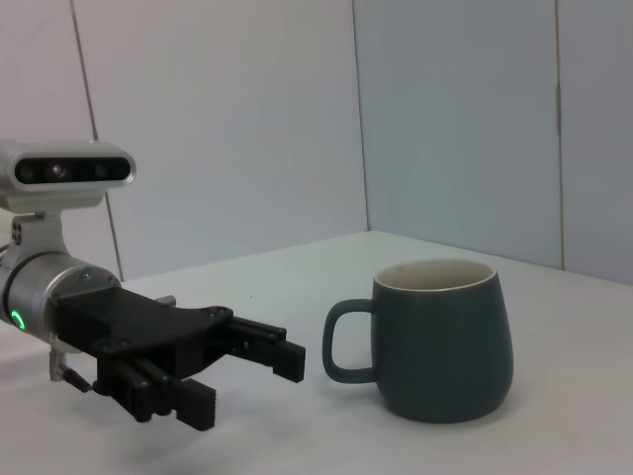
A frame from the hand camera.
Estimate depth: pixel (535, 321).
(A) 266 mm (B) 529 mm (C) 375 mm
B
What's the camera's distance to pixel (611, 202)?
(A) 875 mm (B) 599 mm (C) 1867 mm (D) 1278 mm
B
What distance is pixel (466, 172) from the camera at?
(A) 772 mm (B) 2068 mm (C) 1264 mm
A
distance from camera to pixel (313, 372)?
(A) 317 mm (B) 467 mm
B
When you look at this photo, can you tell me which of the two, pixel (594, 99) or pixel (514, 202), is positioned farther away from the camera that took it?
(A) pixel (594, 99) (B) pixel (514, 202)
B
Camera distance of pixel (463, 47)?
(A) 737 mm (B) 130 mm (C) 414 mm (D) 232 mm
A
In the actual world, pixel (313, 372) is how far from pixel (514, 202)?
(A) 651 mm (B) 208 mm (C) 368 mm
C
